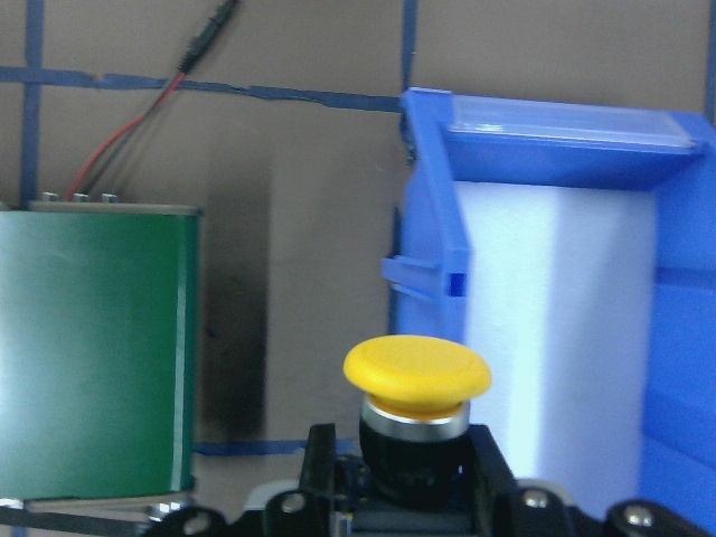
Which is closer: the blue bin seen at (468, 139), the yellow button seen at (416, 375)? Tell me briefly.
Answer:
Going with the yellow button.
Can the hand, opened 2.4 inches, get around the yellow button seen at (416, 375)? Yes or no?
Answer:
yes
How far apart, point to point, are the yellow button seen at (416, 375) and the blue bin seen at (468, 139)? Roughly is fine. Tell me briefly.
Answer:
They're about 8 inches apart.
